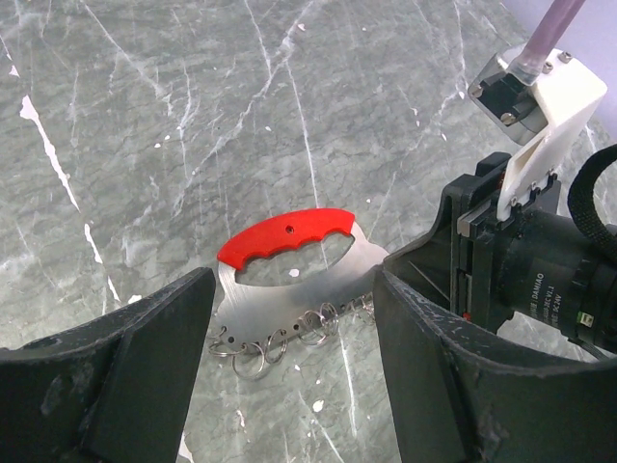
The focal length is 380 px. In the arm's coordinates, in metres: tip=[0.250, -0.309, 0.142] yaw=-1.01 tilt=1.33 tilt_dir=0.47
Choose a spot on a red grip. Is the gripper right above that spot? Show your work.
Red grip: at (290, 231)
Where the gripper would land: (253, 337)
Gap right in the image ~ 0.023 m
Gap up in the image ~ 0.084 m
Image right, in the arm's axes = (cos(yaw), sin(yaw)) = (cos(-1.01), sin(-1.01)) = (0.532, -0.847)
Image up, in the arm's axes = (-sin(yaw), cos(yaw)) = (0.847, 0.532)
Move = gap right * image right + gap up * image up = 0.023 * (0.532, -0.847) + 0.084 * (0.847, 0.532) = (0.083, 0.025) m
New position = tip + move = (0.250, -0.309) + (0.083, 0.025) = (0.333, -0.284) m
Length of the move = sqrt(0.083**2 + 0.025**2) = 0.087 m
Lined up (within 0.02 m)? 0.087 >= 0.02, so no
